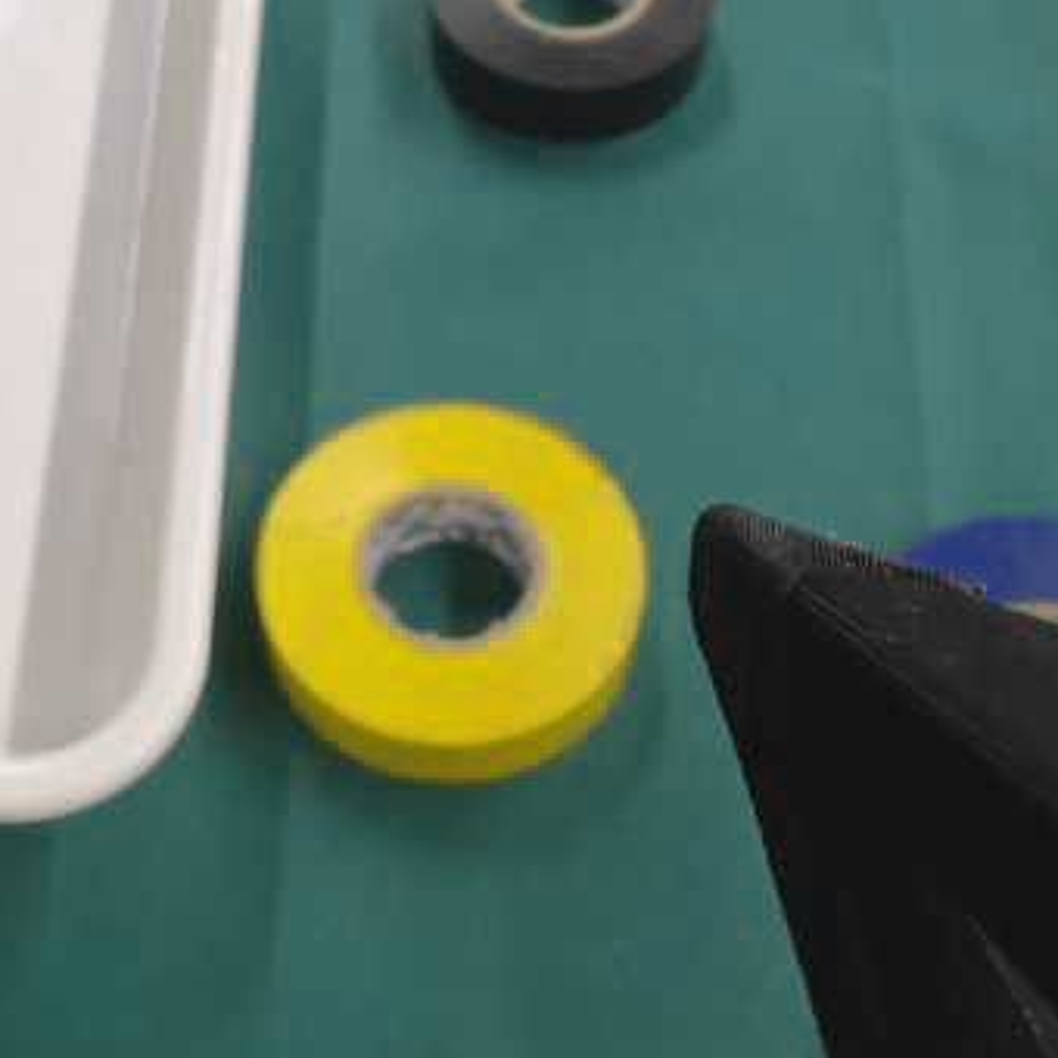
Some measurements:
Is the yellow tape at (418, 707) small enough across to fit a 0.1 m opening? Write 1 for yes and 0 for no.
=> 1
